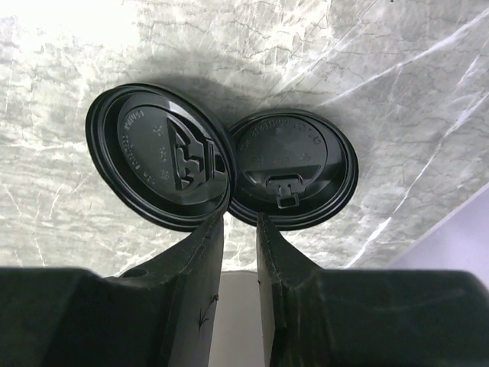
[request] How far left or right should I steer the arm to line up with the black lid at 298,164?
a: left: 36 millimetres b: right: 36 millimetres
[reply] b
